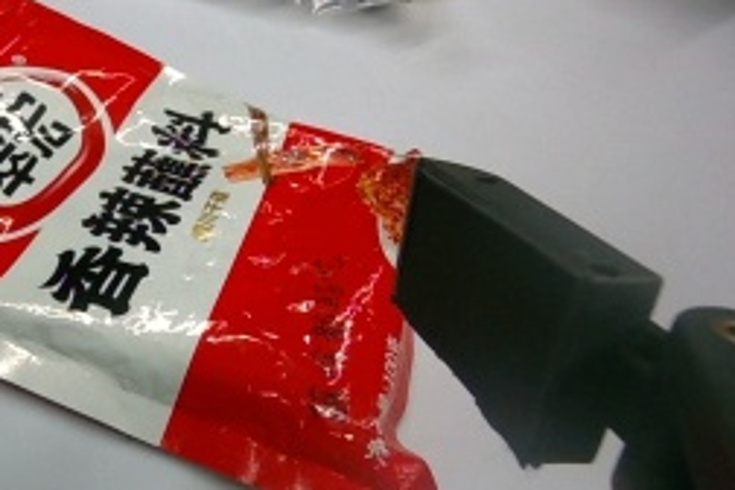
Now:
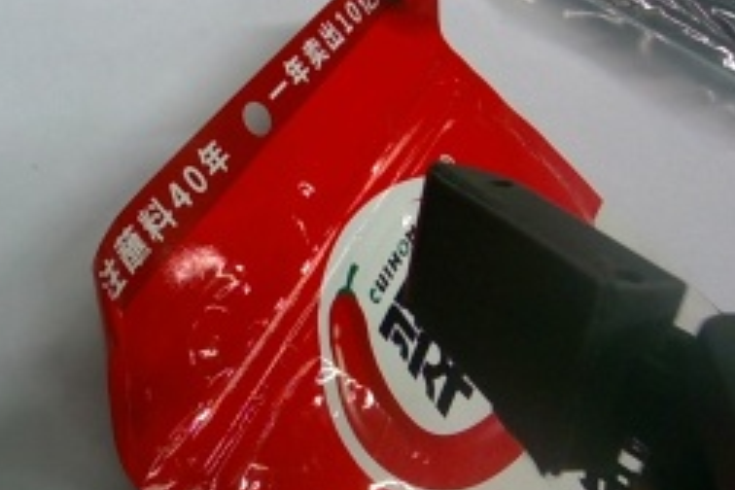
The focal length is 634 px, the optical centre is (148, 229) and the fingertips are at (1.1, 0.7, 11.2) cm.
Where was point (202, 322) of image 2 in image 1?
out of view
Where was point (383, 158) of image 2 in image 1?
out of view
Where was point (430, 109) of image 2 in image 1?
[1, 31]
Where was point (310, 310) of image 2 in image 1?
out of view
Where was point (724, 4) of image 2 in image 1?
out of view
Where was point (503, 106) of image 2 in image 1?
[71, 23]
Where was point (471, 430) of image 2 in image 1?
[27, 200]
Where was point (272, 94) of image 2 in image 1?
out of view
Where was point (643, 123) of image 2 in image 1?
[227, 24]
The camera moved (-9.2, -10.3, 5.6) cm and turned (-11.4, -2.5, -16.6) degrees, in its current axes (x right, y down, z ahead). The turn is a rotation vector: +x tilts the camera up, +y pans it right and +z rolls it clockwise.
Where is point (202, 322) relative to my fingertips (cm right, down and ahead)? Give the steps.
In image 1: out of view, so can't triangulate
Estimated depth ≈ 12.4 cm
Right of the camera = (x - centre x) × depth / focal length = (202 - 148) × 12.4 / 634 = 1.1 cm
Down from the camera = (y - centre y) × depth / focal length = (322 - 229) × 12.4 / 634 = 1.8 cm
From the fingertips = (right, down, depth) - fingertips = (1.1, 1.8, 12.4) - (1.1, 0.7, 11.2) = (0.0, 1.1, 1.2) cm
Between the fingers? maybe
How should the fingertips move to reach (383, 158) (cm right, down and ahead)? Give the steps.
In image 1: out of view, so can't triangulate
Estimated depth ≈ 16.0 cm
Right of the camera = (x - centre x) × depth / focal length = (383 - 148) × 16.0 / 634 = 5.9 cm
Down from the camera = (y - centre y) × depth / focal length = (158 - 229) × 16.0 / 634 = -1.8 cm
From the fingertips = (right, down, depth) - fingertips = (5.9, -1.8, 16.0) - (1.1, 0.7, 11.2) = (4.8, -2.5, 4.8) cm
Between the fingers? no
